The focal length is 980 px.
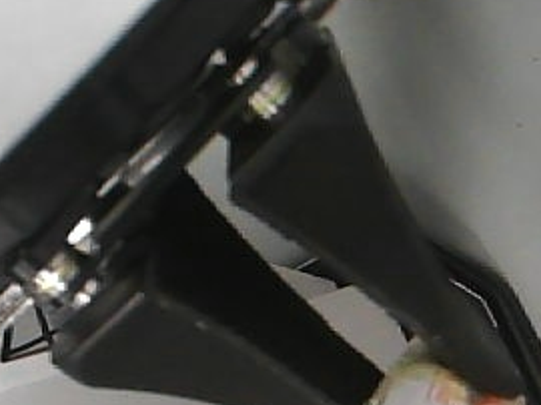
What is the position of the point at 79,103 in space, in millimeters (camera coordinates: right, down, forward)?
(-24, -13, 130)

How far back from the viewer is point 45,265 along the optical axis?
0.482ft

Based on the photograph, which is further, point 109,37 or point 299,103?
point 299,103

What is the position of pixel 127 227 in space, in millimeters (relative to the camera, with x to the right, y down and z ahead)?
(-21, 4, 147)

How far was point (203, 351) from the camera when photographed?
15.2 centimetres

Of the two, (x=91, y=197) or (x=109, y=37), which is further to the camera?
(x=91, y=197)

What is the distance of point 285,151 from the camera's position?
13.8cm

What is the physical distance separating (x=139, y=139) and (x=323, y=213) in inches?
1.11

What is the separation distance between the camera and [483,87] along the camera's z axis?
111.8 centimetres

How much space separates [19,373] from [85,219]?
45.5cm

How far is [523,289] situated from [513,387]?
0.907 metres

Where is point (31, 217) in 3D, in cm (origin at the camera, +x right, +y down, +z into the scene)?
(-3.3, 0.2, 14.2)

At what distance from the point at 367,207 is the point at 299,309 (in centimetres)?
2.9

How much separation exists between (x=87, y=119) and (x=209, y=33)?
0.020 metres

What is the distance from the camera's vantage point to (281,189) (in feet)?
0.463

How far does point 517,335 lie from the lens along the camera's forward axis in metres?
1.014

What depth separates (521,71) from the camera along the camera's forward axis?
3.615 ft

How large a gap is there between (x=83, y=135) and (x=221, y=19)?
2.4cm

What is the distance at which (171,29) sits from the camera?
0.131 m

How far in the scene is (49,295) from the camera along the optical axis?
147 mm
